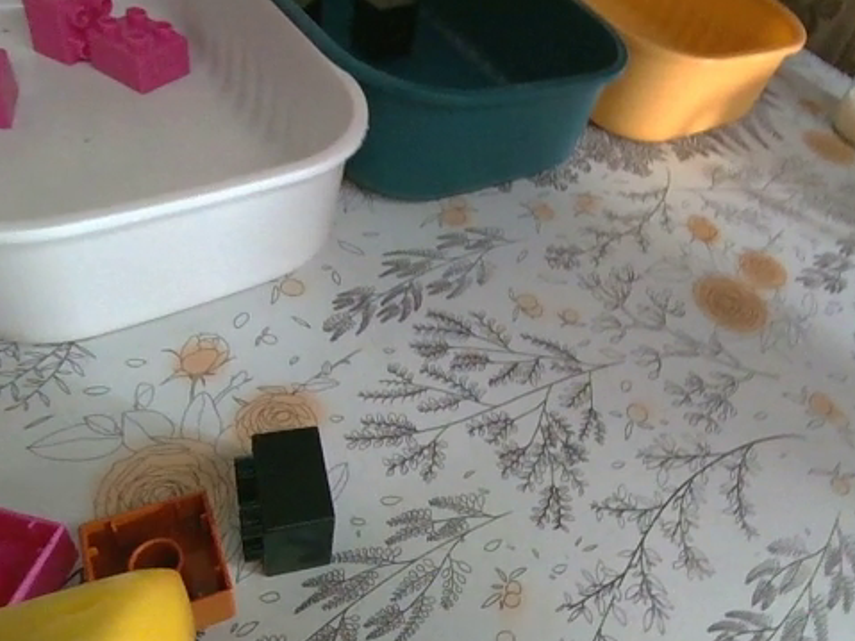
If the orange lego at pixel <157, 549> were nudged slightly to the left from the camera's view, would the orange lego at pixel <157, 549> and the black lego at pixel <288, 499> end up further apart or closer together? Answer in JSON.
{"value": "further apart"}
Turn this picture upside down. Is the black lego at pixel <288, 499> then on the right or left of the orange lego at pixel <157, 549>? Answer in JSON.
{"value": "left"}
